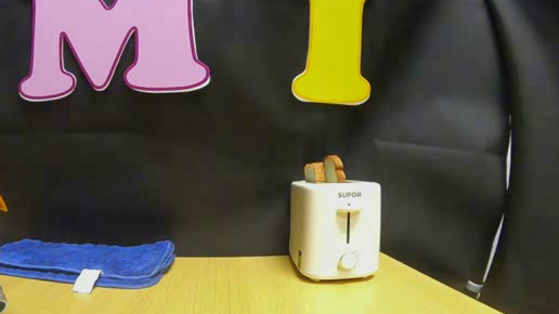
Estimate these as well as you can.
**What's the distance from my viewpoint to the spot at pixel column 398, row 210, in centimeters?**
67.4

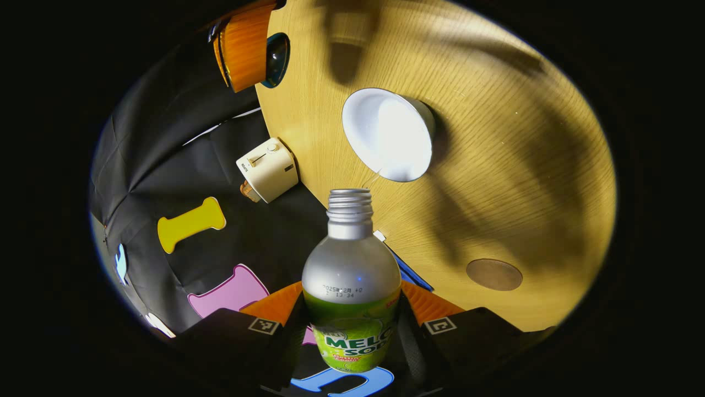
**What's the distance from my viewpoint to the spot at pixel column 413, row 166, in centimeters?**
12.0

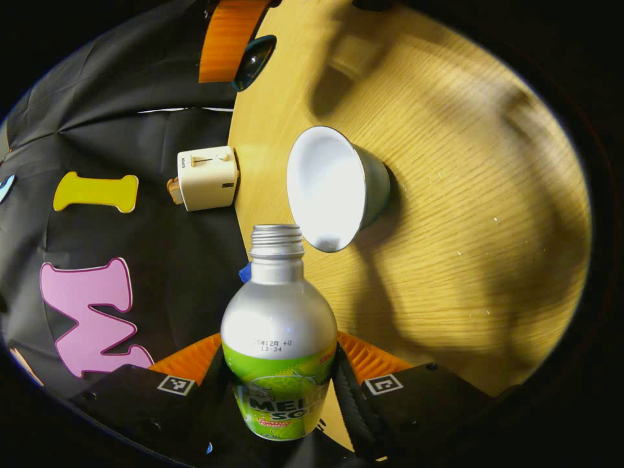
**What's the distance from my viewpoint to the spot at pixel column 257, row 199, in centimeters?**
41.1

